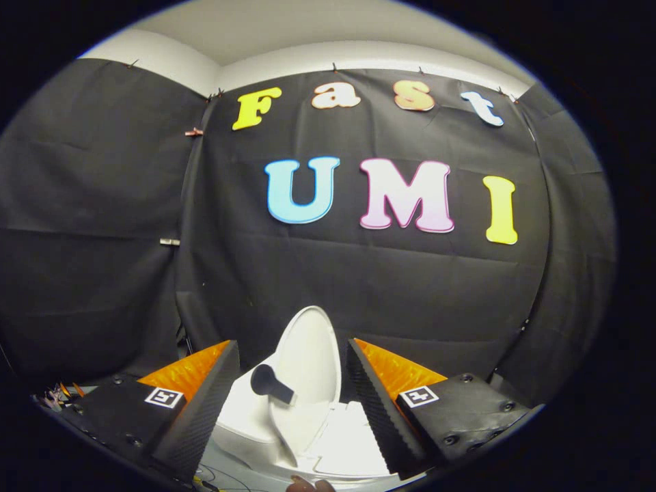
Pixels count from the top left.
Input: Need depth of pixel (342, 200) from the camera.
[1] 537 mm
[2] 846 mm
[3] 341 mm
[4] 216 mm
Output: 2
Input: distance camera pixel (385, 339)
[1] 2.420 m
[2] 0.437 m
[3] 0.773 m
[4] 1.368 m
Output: 3
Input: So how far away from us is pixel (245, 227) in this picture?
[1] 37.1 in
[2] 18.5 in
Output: 1
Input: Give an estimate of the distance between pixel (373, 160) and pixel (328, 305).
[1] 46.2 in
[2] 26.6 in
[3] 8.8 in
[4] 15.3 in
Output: 2
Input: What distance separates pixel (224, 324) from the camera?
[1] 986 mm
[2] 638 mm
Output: 1
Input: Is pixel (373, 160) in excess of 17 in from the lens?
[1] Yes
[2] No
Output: 1
